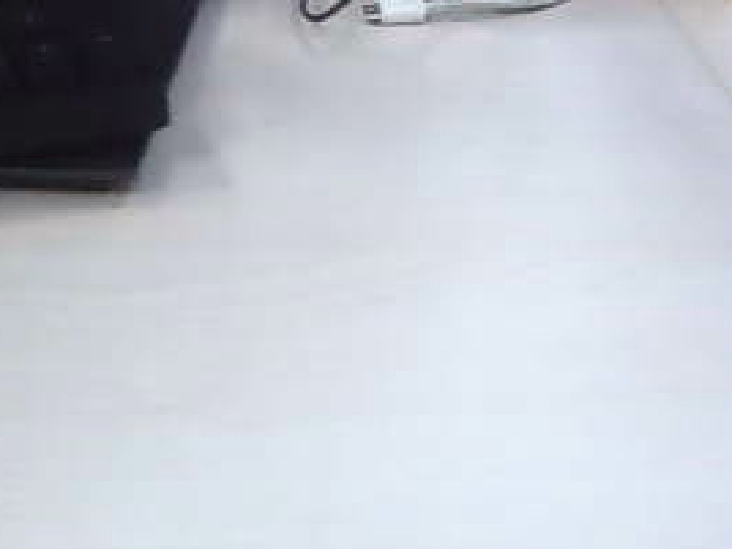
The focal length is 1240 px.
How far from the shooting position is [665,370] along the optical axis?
34.9 cm

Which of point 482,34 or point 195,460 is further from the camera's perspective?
point 482,34

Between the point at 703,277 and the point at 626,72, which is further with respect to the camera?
the point at 626,72

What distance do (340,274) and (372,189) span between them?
55 millimetres

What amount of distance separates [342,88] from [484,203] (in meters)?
0.096

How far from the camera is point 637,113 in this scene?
48.6 centimetres

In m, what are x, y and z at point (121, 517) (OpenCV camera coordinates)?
(-0.057, 0.057, 0.287)

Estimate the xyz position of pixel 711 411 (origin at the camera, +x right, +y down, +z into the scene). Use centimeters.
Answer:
(9.3, 3.7, 33.5)

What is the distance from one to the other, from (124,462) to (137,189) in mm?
136

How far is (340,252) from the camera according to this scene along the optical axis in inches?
15.34

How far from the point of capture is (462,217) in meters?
0.413

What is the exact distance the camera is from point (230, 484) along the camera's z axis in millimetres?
298

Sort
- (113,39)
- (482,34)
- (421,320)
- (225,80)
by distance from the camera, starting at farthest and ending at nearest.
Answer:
(482,34)
(225,80)
(113,39)
(421,320)

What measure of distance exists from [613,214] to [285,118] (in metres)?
0.127

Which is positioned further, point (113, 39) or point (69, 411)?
point (113, 39)

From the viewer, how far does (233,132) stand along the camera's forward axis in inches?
17.85

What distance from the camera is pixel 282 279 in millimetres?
374

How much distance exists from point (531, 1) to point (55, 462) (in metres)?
0.348

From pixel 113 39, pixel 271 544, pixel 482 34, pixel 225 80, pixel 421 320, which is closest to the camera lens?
pixel 271 544

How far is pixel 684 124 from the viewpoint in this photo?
1.580 ft

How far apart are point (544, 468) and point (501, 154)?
0.554 ft

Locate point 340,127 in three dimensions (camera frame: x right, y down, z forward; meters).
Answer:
(-0.010, -0.054, 0.461)

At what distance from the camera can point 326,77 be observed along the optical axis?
0.497 meters
